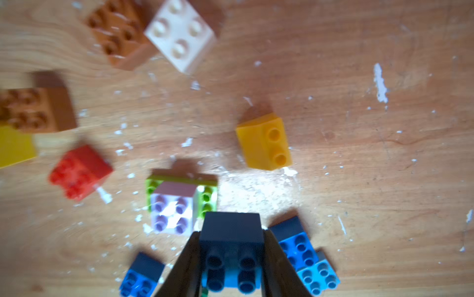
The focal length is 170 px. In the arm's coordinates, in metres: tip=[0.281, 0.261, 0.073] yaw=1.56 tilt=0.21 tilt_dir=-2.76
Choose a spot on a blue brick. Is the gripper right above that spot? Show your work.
Blue brick: at (230, 228)
Going straight down, the gripper lands at: (232, 239)
Offset right in the image ~ 0.000 m
Offset up in the image ~ 0.016 m
Image right, in the arm's axes = (cos(yaw), sin(yaw)) = (cos(1.56), sin(1.56)) = (0.011, 1.000)
Image up, in the arm's axes = (-sin(yaw), cos(yaw)) = (-1.000, 0.011)
Move = offset right * image right + offset up * image up = 0.000 * (0.011, 1.000) + 0.016 * (-1.000, 0.011) = (-0.016, 0.000) m
New position = tip + move = (0.281, 0.261) + (-0.016, 0.000) = (0.265, 0.261) m
Length of the move = sqrt((-0.016)**2 + 0.000**2) = 0.016 m
Lined up (within 0.02 m)? 0.016 < 0.02, so yes
